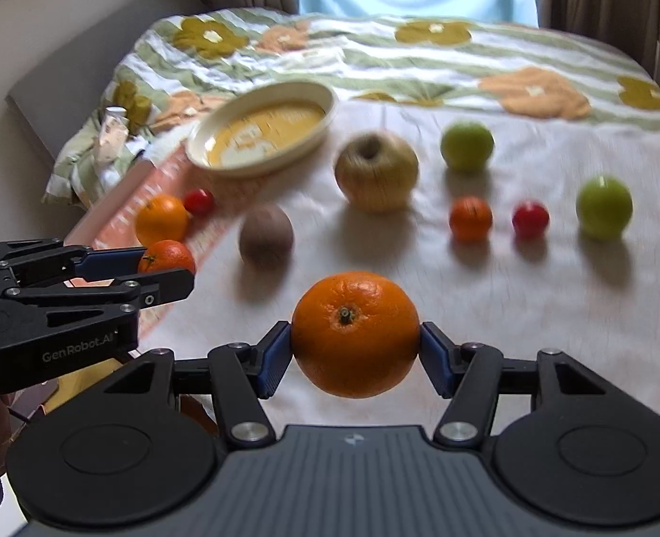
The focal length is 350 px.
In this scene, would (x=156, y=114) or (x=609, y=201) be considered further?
(x=156, y=114)

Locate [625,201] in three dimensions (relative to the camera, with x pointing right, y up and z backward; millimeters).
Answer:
(238, 50, -209)

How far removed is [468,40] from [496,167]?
84.4 cm

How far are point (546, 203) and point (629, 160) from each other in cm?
15.1

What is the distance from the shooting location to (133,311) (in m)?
0.13

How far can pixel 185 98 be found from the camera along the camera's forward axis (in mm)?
1003

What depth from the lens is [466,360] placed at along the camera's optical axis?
0.10 metres

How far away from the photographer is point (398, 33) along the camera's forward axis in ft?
3.18

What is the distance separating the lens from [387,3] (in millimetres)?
1278

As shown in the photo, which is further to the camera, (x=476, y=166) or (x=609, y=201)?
(x=476, y=166)

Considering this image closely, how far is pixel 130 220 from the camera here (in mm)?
392

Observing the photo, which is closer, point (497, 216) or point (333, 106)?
point (497, 216)

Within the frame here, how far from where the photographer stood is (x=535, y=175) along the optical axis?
30.0 cm

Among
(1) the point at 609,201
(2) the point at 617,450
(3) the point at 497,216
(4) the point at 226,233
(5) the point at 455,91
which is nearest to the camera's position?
(2) the point at 617,450

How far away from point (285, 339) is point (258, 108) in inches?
17.26

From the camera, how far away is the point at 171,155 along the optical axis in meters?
0.45

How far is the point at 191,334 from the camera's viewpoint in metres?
0.29

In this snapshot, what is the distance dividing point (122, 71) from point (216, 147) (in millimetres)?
991

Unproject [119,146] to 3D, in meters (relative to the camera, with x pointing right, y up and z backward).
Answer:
(-0.666, 0.365, -0.922)

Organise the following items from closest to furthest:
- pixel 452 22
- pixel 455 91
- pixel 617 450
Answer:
1. pixel 617 450
2. pixel 455 91
3. pixel 452 22

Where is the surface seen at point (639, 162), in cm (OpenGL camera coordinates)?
(34.8, 11.3, -27.2)

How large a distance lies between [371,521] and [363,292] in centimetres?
9.2

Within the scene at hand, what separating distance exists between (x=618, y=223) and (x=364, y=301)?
0.795 feet
